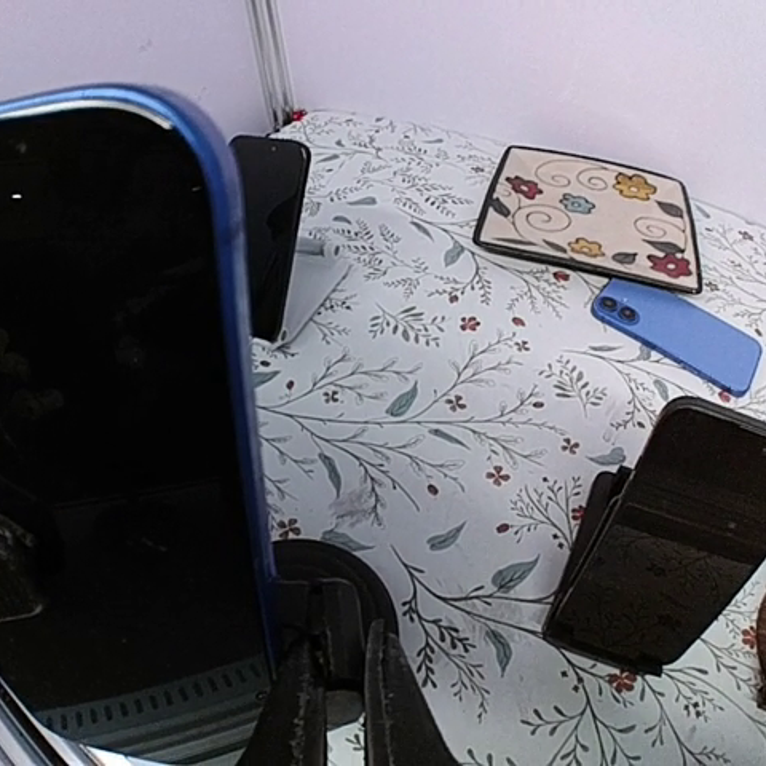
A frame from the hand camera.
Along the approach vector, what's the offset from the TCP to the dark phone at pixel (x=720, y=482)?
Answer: 6.9 cm
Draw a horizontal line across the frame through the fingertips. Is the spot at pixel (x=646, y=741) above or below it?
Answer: below
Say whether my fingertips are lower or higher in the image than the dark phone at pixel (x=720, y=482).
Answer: lower
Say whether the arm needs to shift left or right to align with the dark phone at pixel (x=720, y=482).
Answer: right
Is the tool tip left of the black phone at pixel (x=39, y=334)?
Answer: no
